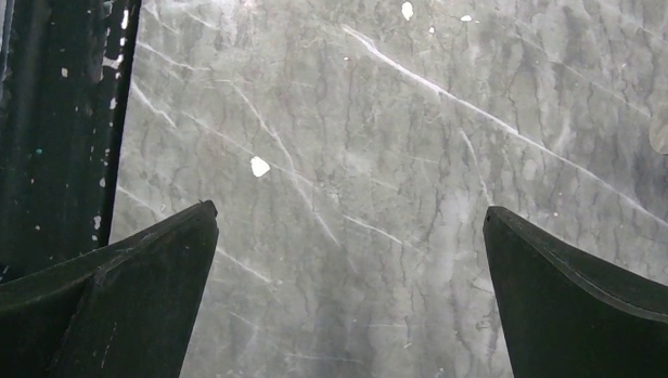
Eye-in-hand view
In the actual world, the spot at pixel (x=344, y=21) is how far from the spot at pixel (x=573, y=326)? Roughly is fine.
18 cm
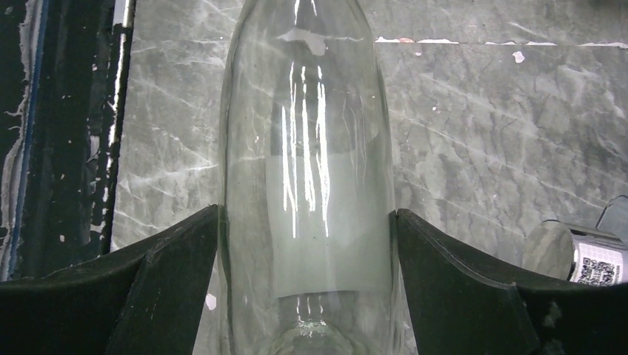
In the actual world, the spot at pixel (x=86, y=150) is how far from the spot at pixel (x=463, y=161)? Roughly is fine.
25 cm
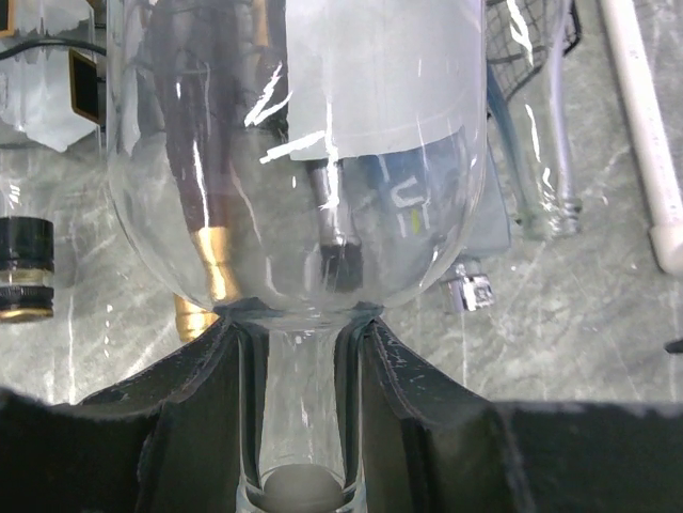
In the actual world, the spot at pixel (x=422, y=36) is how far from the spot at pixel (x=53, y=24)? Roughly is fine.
25 cm
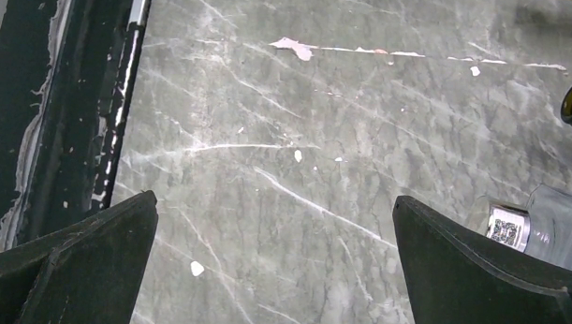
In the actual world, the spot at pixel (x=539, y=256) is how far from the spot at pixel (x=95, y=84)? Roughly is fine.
32 cm
